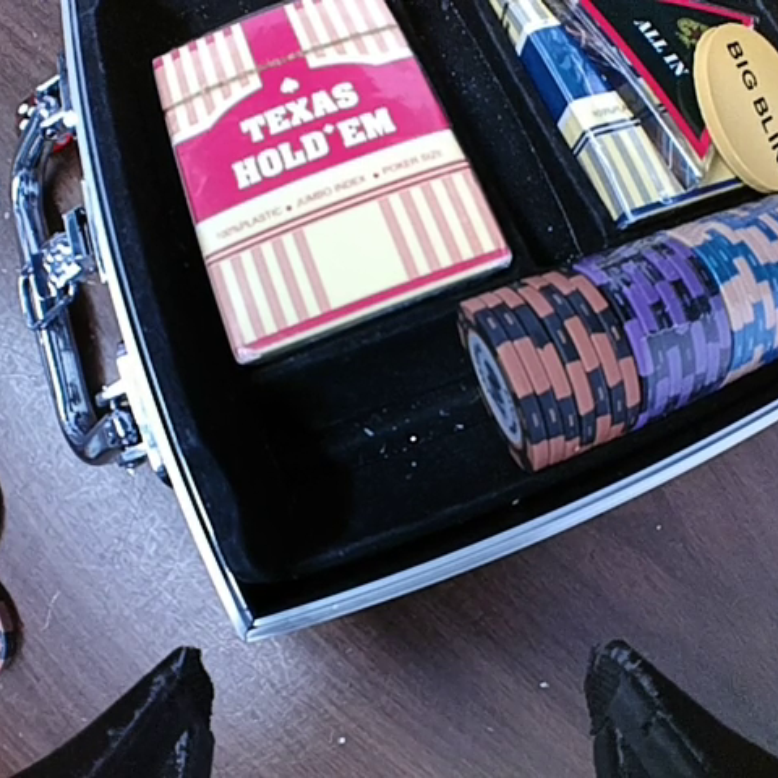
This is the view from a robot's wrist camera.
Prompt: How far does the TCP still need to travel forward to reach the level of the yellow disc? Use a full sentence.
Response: Only counting the approach direction, the yellow disc is forward of the fingertip plane by 65 mm.

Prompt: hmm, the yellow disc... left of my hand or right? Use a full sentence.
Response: With respect to the fingers, the yellow disc is located on the right.

